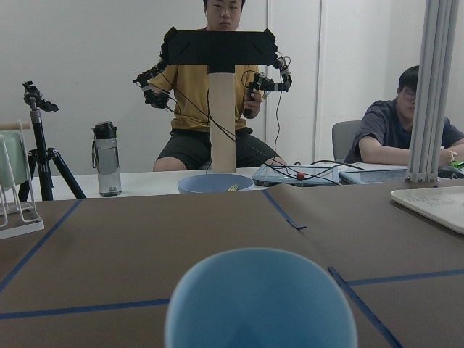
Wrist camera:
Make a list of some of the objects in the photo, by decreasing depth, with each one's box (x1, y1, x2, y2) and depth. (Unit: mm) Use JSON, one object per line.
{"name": "gray office chair", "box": [332, 120, 361, 162], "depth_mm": 2121}
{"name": "clear water bottle", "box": [91, 121, 122, 197], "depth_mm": 1043}
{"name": "blue bowl", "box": [178, 173, 254, 194], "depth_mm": 952}
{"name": "black tripod", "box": [18, 81, 86, 202], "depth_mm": 823}
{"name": "white tray", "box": [391, 186, 464, 234], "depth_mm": 649}
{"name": "white wire rack", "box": [0, 121, 44, 239], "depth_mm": 590}

